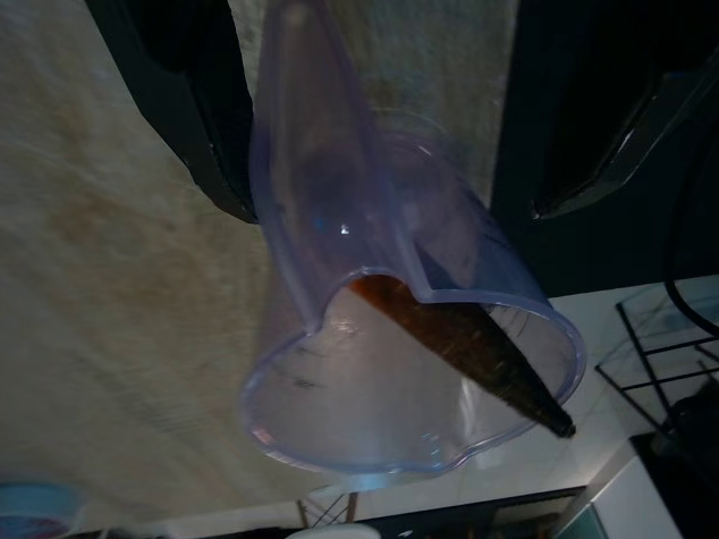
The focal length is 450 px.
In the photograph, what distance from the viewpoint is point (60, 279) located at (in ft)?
0.756

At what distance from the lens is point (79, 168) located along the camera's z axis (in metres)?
0.188

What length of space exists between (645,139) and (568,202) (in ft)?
0.068

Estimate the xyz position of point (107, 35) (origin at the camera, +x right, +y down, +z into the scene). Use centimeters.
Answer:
(-3.4, -3.1, 6.0)

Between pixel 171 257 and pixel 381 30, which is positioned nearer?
pixel 381 30

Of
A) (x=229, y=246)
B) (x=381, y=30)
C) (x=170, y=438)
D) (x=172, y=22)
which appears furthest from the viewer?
(x=170, y=438)

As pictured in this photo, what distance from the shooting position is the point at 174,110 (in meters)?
0.068

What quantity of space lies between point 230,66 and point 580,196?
0.070 m

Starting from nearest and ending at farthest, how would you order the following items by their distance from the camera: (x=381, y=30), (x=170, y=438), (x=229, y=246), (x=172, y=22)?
1. (x=172, y=22)
2. (x=381, y=30)
3. (x=229, y=246)
4. (x=170, y=438)

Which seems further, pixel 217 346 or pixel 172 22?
pixel 217 346

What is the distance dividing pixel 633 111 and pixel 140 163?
0.182 metres

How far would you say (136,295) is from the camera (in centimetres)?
24.5

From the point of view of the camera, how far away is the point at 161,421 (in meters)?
0.346

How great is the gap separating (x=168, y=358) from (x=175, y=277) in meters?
0.076

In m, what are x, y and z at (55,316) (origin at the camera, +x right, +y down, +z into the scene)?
(-0.171, 0.026, 0.248)

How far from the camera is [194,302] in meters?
0.255

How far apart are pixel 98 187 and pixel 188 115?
0.156 meters

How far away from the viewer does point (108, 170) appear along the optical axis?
0.625 feet

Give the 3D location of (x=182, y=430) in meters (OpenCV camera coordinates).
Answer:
(-0.144, 0.130, 0.358)

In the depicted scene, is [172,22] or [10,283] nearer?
[172,22]

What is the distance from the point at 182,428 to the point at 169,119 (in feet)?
1.130

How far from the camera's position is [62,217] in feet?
0.671

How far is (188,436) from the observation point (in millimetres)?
368
